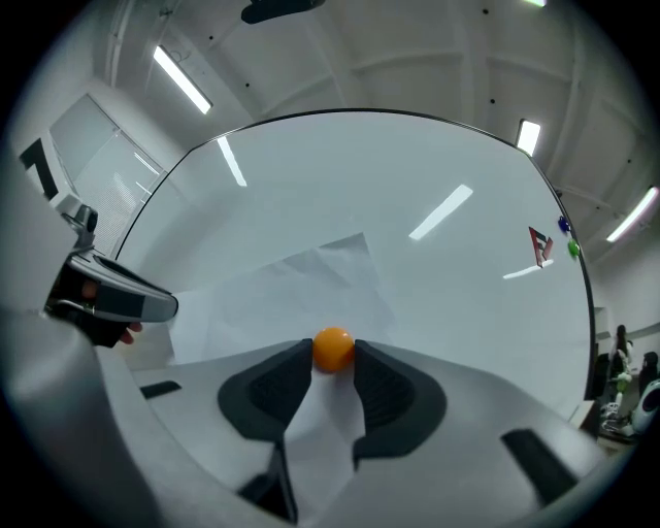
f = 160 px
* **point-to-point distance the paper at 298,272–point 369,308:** 0.07 m.
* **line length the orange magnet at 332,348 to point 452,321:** 0.10 m.
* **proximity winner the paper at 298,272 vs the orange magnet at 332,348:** The orange magnet.
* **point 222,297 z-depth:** 0.14 m.
